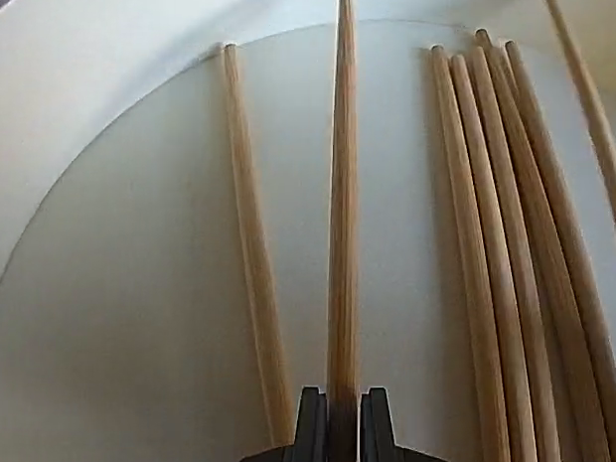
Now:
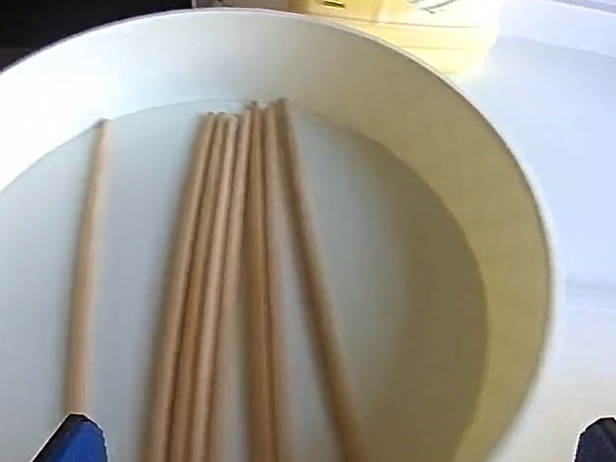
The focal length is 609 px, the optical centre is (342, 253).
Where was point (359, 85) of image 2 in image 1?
out of view
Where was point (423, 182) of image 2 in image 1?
out of view
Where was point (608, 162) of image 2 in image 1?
out of view
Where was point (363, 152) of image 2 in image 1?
out of view
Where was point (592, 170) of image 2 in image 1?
out of view
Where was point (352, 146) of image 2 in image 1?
out of view
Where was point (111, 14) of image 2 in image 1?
out of view
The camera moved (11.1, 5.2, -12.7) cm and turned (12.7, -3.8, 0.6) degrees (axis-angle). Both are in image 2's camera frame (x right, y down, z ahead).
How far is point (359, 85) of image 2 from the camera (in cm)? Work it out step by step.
Match in image 1: out of view, so can't triangulate
Depth ~ 31.2 cm
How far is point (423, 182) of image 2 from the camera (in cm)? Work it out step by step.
Match in image 1: out of view, so can't triangulate
Depth ~ 31.1 cm
